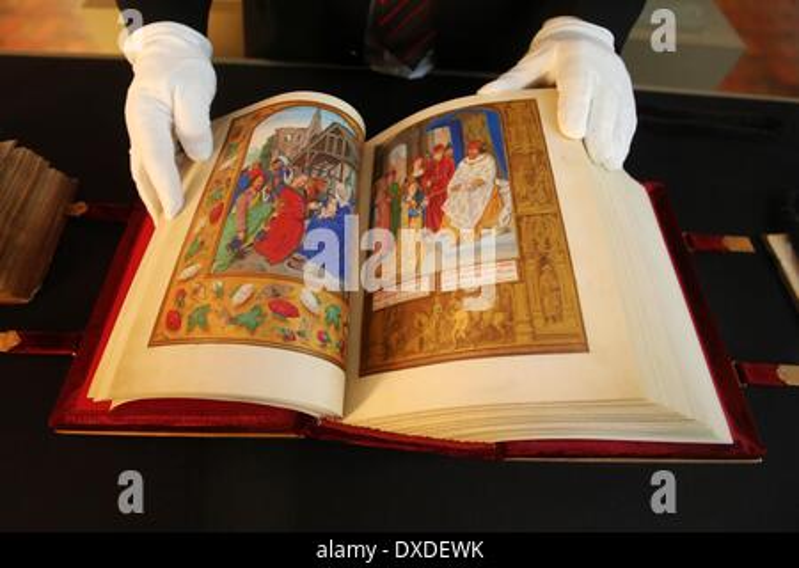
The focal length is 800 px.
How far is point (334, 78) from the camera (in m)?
0.843
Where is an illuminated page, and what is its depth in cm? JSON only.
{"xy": [528, 307], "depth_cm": 57.0}
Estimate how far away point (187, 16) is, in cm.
74.3
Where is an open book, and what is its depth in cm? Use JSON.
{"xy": [416, 283], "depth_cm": 60.8}
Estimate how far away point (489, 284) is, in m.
0.587
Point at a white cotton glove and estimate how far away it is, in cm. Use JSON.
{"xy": [167, 109], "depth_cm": 69.7}
